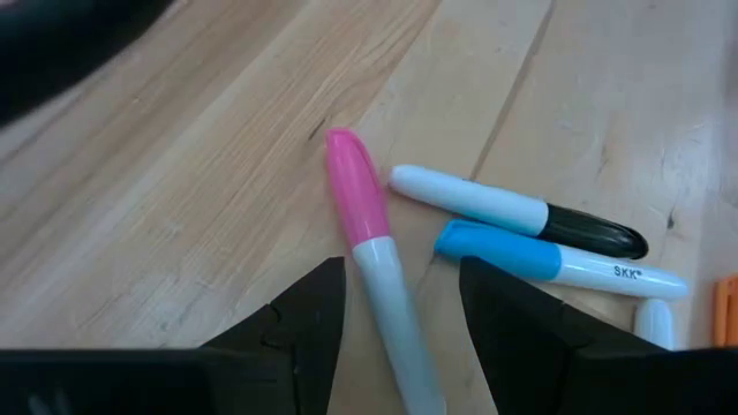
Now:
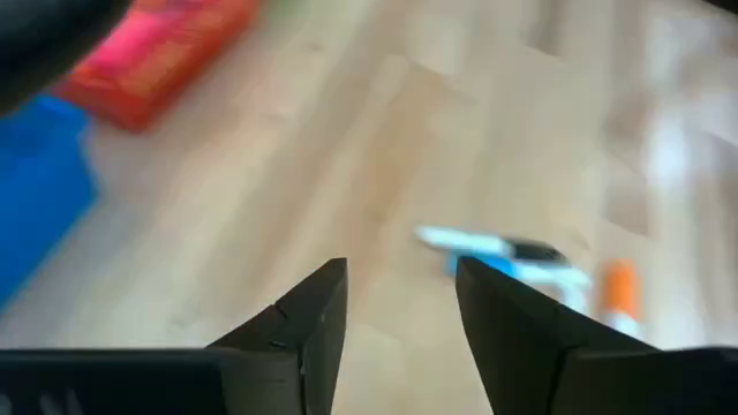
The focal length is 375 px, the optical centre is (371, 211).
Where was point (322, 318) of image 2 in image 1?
on the gripper
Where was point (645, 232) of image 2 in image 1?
out of view
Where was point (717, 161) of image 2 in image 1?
out of view
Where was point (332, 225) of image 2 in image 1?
[249, 100]
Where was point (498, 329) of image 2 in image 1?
on the gripper
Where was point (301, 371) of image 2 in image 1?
on the gripper
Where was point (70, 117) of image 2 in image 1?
out of view
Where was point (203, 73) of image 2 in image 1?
out of view
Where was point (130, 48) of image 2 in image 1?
out of view
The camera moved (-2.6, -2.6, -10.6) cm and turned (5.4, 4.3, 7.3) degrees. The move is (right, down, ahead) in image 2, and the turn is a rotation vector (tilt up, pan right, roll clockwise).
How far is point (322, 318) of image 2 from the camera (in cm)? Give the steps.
Same point in image 1: it moves with the camera, so can't triangulate
Depth by eye ≈ 7.2 cm
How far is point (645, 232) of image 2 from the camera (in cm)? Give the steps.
Same point in image 1: out of view, so can't triangulate
Depth by eye ≈ 26.1 cm
